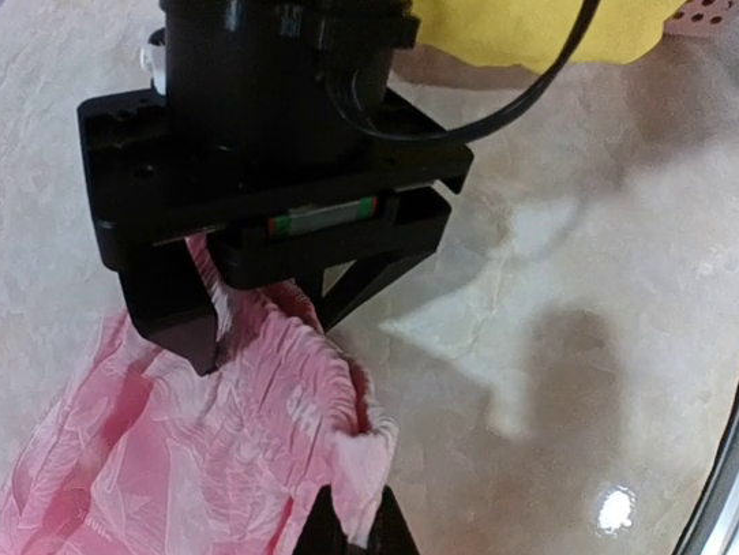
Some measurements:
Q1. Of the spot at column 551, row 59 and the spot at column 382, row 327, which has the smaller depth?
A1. The spot at column 551, row 59.

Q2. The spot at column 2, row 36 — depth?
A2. About 32.1 centimetres.

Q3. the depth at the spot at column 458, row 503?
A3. About 19.1 centimetres.

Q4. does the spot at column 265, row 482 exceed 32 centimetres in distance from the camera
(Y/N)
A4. N.

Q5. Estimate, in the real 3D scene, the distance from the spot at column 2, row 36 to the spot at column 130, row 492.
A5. About 45.0 centimetres.

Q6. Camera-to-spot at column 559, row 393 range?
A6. About 19.4 centimetres.

